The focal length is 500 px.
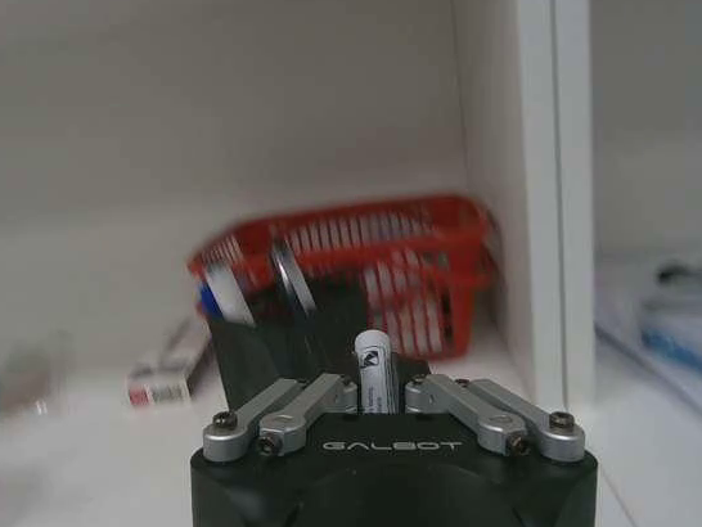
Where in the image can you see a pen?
(374, 370)

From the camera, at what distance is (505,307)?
15.87 inches

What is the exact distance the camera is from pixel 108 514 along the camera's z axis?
0.31m

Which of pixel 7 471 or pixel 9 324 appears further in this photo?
pixel 9 324

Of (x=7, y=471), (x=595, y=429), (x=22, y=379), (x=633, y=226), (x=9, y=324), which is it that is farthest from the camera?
(x=9, y=324)

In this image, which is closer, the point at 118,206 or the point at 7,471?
the point at 7,471

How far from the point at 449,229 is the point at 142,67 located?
36.1 centimetres

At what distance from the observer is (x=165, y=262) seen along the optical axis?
58.3cm

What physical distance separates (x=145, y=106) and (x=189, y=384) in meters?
0.30

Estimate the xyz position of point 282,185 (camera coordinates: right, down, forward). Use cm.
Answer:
(-7.5, -8.5, 54.8)

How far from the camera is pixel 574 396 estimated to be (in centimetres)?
33.8

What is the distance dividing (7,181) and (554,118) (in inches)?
22.82

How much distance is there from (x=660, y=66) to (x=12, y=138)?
683mm

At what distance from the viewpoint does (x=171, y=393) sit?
423 millimetres

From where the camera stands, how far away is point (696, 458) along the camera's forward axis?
28.3 cm

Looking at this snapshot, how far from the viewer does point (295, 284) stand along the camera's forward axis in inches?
13.35

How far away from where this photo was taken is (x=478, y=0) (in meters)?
0.36

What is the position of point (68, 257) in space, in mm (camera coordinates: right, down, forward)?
(-333, -7, 588)
